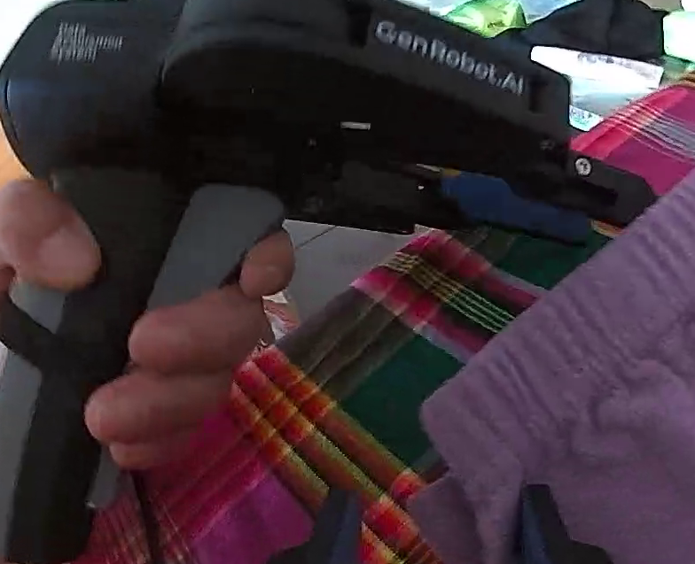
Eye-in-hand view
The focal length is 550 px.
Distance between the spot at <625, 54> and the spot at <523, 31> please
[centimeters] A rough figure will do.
Roughly 14 centimeters.

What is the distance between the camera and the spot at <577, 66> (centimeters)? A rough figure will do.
Depth: 55 centimeters.

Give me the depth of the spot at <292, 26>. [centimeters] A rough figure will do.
About 9 centimeters from the camera.

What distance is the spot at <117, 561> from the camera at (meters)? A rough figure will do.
Its depth is about 0.17 meters.

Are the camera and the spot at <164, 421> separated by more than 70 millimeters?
Yes

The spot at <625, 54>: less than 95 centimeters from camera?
Yes

